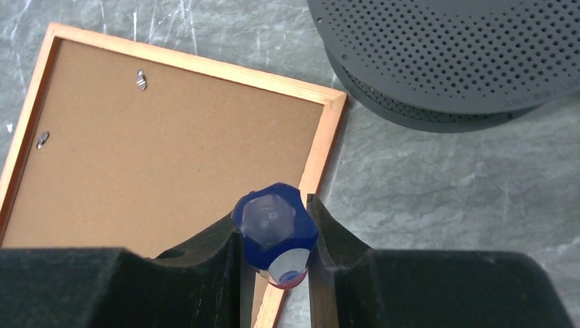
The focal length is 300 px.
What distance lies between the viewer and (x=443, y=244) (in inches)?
8.56

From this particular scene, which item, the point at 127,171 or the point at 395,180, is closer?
the point at 395,180

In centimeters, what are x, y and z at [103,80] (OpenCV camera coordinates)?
(-19.7, -8.4, 30.2)

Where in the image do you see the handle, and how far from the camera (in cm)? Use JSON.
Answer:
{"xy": [275, 228], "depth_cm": 9.1}

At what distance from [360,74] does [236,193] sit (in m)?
0.140

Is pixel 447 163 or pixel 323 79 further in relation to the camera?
pixel 323 79

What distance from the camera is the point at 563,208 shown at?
20.0cm

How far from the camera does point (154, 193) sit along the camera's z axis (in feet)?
0.902

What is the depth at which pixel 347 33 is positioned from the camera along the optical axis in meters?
0.181

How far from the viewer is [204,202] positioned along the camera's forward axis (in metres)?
0.260

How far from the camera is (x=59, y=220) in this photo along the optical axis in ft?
0.996

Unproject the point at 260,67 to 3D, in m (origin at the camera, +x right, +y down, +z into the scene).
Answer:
(-0.031, -0.086, 0.267)

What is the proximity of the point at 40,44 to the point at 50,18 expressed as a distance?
3.3cm

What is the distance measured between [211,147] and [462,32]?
0.203m

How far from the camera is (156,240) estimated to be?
0.270 metres

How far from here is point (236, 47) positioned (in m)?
0.275

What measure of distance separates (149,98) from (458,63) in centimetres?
26.1

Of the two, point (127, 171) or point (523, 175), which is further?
point (127, 171)

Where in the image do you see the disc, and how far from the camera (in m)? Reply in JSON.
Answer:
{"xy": [444, 47], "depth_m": 0.165}
